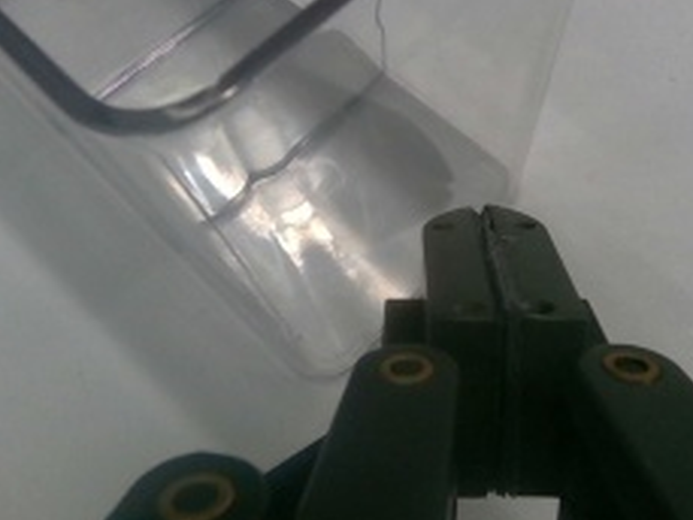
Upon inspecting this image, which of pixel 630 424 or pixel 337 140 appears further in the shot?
pixel 337 140

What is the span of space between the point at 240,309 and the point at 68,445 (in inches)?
1.50

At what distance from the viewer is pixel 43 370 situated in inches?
5.18

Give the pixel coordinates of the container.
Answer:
(446, 31)

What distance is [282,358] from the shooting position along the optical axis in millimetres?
127

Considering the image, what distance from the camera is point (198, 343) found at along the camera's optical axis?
130mm

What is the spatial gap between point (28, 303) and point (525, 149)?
105mm

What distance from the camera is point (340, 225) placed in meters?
0.135

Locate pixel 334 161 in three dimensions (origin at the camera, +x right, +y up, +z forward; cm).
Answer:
(-0.2, 2.1, 14.2)

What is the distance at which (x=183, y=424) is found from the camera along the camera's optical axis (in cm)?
12.5

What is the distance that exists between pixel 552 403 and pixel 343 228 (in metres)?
0.067

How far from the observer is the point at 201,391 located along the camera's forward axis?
12.7 cm

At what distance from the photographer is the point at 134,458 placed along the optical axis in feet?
0.405

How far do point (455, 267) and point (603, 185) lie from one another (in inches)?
2.46

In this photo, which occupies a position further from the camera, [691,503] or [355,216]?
[355,216]

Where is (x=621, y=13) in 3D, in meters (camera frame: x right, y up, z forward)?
(0.066, 0.059, 0.149)

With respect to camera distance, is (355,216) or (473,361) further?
(355,216)

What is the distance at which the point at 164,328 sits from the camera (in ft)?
0.433
